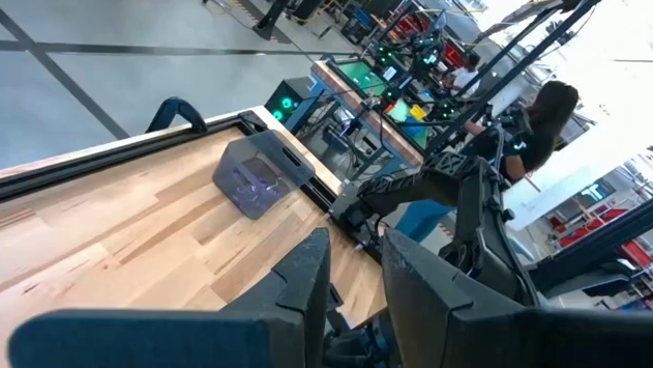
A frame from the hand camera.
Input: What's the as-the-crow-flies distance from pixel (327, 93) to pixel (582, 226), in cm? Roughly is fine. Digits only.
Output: 455
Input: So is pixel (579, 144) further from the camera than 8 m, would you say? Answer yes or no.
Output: No.
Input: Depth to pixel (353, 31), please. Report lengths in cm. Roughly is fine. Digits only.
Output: 521
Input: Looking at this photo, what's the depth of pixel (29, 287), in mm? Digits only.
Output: 352
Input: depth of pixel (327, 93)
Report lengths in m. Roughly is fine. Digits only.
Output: 1.78
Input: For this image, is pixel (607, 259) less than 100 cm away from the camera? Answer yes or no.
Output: No.
